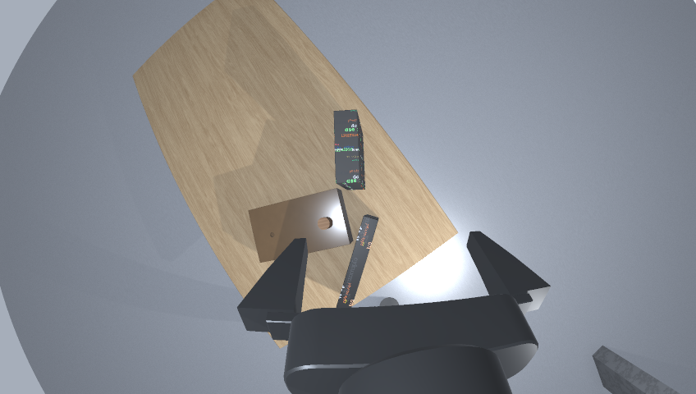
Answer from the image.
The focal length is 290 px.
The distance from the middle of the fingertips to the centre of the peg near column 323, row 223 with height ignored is 0.118m.
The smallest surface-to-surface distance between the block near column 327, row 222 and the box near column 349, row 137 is 0.014m.
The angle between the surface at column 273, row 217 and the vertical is 90°.
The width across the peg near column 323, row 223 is 0.025m.
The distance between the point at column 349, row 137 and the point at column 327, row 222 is 0.172m.
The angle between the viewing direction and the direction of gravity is 7°.
